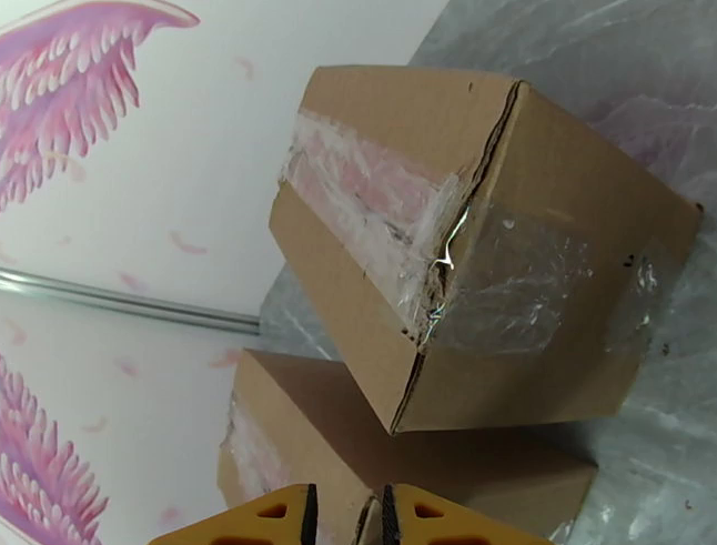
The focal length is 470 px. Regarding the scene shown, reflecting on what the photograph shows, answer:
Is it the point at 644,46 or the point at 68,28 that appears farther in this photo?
the point at 68,28

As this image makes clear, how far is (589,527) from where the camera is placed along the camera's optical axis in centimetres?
22.7

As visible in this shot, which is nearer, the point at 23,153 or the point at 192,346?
the point at 23,153

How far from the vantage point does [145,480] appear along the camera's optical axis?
2.247 feet

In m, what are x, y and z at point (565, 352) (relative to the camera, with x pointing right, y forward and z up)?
(0.090, 0.188, -0.035)

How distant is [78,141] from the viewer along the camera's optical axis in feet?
1.87

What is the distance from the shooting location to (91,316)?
0.81 metres

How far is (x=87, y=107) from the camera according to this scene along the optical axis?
1.741 ft

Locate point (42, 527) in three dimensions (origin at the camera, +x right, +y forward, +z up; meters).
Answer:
(-0.518, 0.537, -0.425)

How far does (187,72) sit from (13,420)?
0.66m

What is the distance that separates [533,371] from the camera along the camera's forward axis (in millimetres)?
184

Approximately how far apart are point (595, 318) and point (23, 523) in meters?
0.84

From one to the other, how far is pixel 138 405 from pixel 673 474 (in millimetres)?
818

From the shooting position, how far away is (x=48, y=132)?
544 millimetres

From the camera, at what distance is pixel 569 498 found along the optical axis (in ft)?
0.74

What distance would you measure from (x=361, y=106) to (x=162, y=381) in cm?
74.2

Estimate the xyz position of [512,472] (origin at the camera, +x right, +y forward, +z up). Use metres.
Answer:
(0.079, 0.214, -0.102)

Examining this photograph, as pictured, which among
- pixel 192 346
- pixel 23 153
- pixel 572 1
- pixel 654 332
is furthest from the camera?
pixel 192 346

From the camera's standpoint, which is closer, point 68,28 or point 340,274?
point 340,274

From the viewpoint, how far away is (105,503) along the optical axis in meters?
0.62

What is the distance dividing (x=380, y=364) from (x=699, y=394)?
175 millimetres

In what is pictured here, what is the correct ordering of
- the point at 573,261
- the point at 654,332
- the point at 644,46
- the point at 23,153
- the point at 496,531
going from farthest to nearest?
the point at 23,153 → the point at 644,46 → the point at 654,332 → the point at 573,261 → the point at 496,531

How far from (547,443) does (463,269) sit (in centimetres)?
18.8
